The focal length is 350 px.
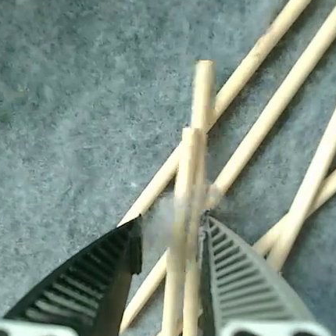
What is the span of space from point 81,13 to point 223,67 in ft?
0.182

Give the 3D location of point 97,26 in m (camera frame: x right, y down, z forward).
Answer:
(-0.026, -0.052, 0.130)

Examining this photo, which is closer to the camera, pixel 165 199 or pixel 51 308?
pixel 51 308

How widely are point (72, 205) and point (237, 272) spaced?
75 mm

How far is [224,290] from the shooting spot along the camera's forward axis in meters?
0.091

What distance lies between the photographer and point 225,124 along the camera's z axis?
0.130 m

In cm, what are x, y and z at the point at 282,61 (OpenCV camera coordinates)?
(3.9, -3.6, 12.3)

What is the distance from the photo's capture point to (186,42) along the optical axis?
0.416 ft

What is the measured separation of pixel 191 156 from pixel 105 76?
45 mm

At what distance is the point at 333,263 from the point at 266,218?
0.095 ft

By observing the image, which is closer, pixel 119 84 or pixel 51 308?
pixel 51 308

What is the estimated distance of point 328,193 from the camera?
4.92 inches

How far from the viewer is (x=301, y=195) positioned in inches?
4.84

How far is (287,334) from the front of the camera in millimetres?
74

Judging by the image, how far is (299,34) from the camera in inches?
4.78

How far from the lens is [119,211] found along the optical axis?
0.141 meters
